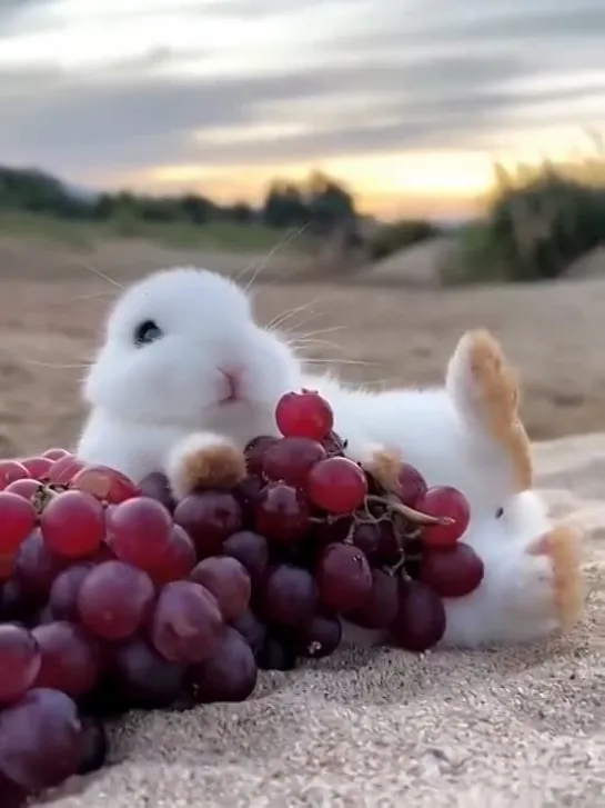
The range from the camera to the white rabbit is 59.0cm.
The image puts the surface at (x=491, y=639) at a depth of 58.4cm.
The distance from the camera to the single grape at pixel (x=185, y=622) comes out to 49.8cm.
In terms of distance to the camera, between the surface at (x=152, y=386) and the red grape at pixel (x=224, y=671) the larger belongs to the surface at (x=152, y=386).
The camera is separated from the surface at (x=393, y=588) by 56.7cm.
The red grape at pixel (x=224, y=671) and the single grape at pixel (x=185, y=622) sit about 2.0cm from each other.
The grape stem at pixel (x=407, y=510) lies at roughly 57.1cm from the camera.
